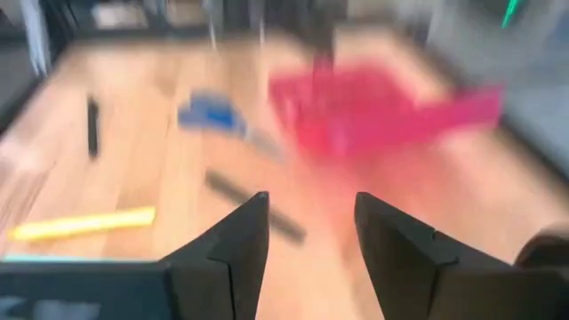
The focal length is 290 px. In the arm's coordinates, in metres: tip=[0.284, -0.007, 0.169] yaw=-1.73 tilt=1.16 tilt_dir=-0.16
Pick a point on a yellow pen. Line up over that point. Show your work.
Yellow pen: at (64, 227)
Spot straight below the gripper: below the picture
Gap right in the picture: about -0.238 m
Gap up in the picture: about 0.093 m
Picture right, in the arm's axes = (cos(yaw), sin(yaw)) = (cos(-1.73), sin(-1.73)) = (-0.159, -0.987)
Picture up, in the arm's axes = (-sin(yaw), cos(yaw)) = (0.987, -0.159)
Move = gap right * picture right + gap up * picture up = -0.238 * (-0.159, -0.987) + 0.093 * (0.987, -0.159) = (0.130, 0.220) m
New position = tip + move = (0.284, -0.007) + (0.130, 0.220) = (0.414, 0.213) m
Length of the move = sqrt(0.130^2 + 0.220^2) = 0.256 m
Lined up to begin with (within 0.02 m)? 0.256 >= 0.02, so no
